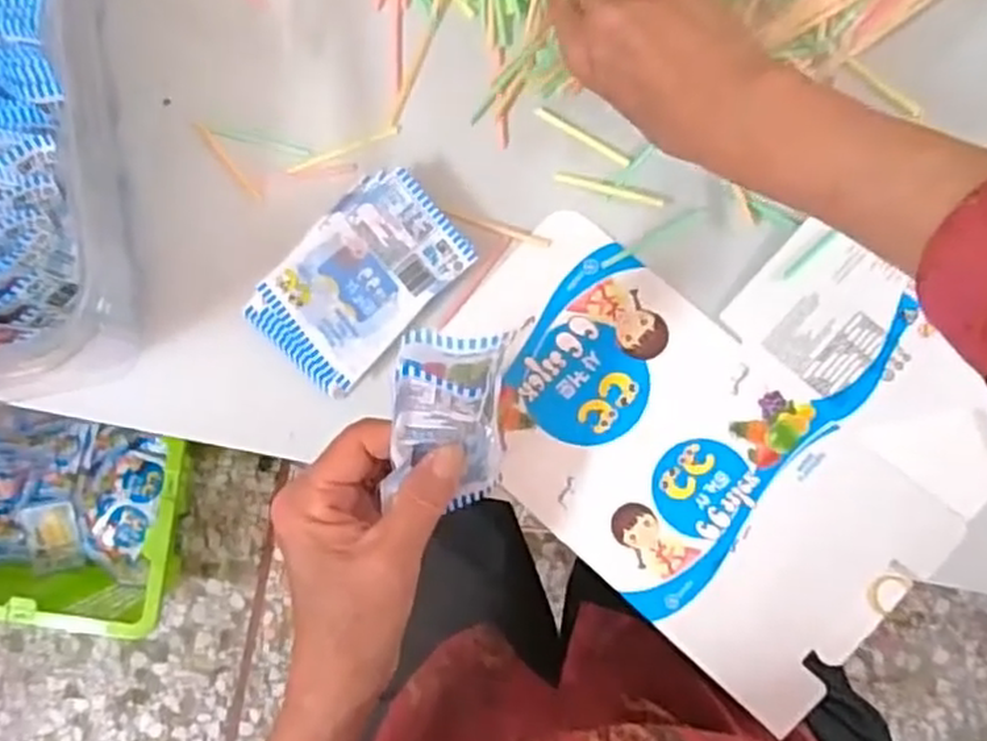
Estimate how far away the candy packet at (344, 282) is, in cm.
45.0
